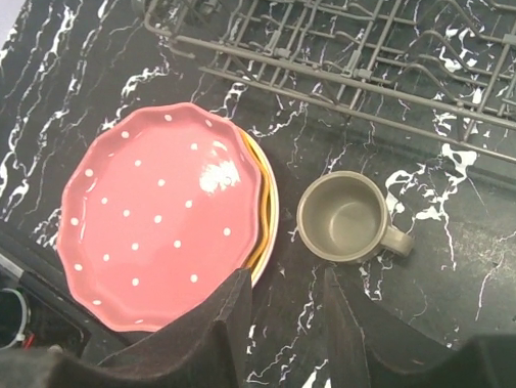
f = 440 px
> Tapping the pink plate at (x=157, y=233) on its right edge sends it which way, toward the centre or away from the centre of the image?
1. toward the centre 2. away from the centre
2.
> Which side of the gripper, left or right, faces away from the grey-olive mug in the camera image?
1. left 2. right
1.
